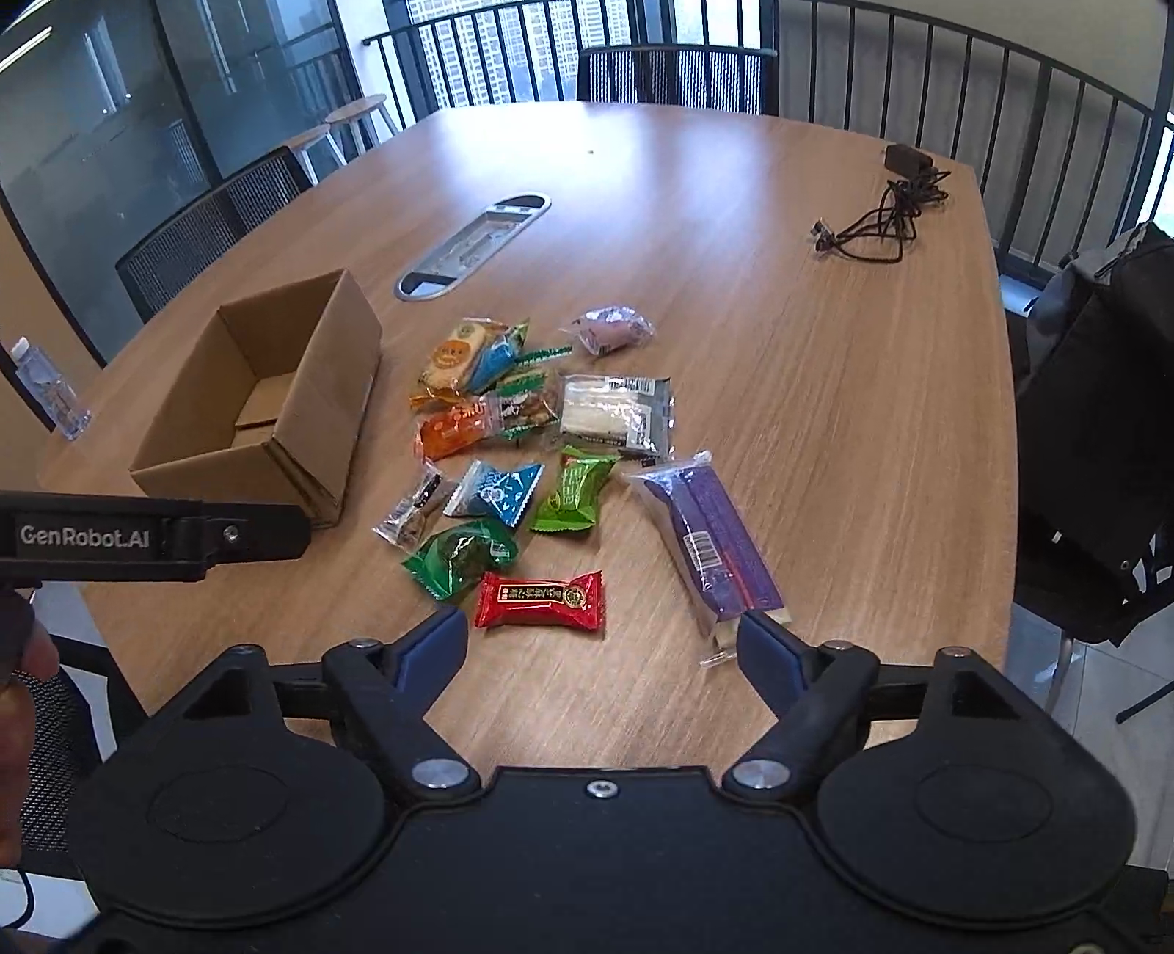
Along the image's vertical axis, the red candy packet at pixel (572,604) is displaced from the cardboard box at pixel (258,419) in this direction: down.
The cardboard box at pixel (258,419), compared to the green snack packet at pixel (454,558), appears on the left side in the image.
depth from camera, the red candy packet at pixel (572,604) vs the cardboard box at pixel (258,419): closer
To place the cardboard box at pixel (258,419) at the red candy packet at pixel (572,604), the robot would have to move it horizontally to the right in the image.
